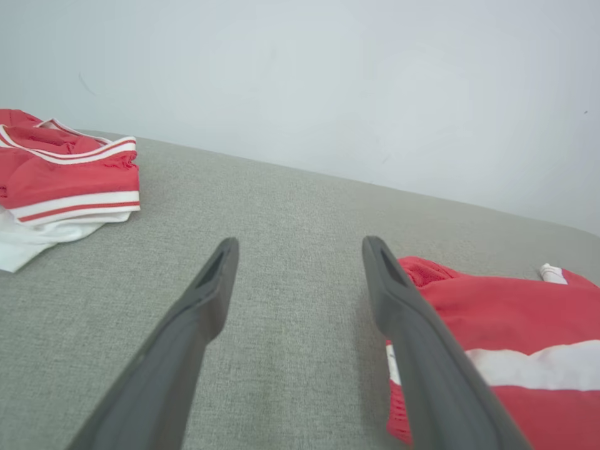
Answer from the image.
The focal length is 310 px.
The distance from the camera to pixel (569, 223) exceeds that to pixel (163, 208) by 19.0 inches.
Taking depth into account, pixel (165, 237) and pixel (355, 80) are 19.3 inches apart.
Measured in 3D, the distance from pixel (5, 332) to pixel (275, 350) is 6.6 inches.
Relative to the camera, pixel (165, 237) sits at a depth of 10.5 inches.
